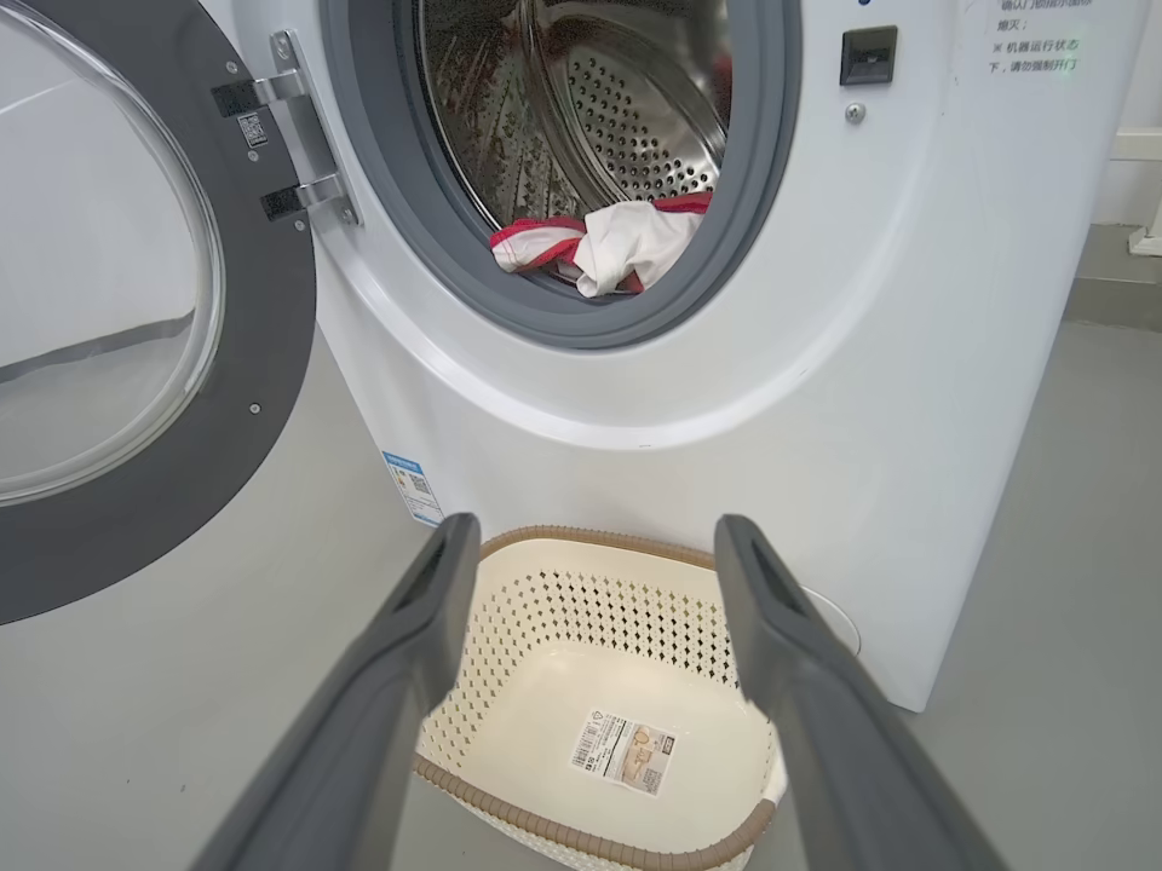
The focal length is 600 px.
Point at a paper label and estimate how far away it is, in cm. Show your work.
Position in the image: (622, 751)
Edge pixels: (580, 734), (667, 767)
Size in pixels = √((667 − 580)² + (767 − 734)²) = 93 px
True size ≈ 8.3 cm
Depth = focal length × true size ÷ size in pixels = 600 × 8.3 ÷ 93 = 53.5 cm
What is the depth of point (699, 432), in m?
0.419
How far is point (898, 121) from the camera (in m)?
0.257
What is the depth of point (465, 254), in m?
0.485
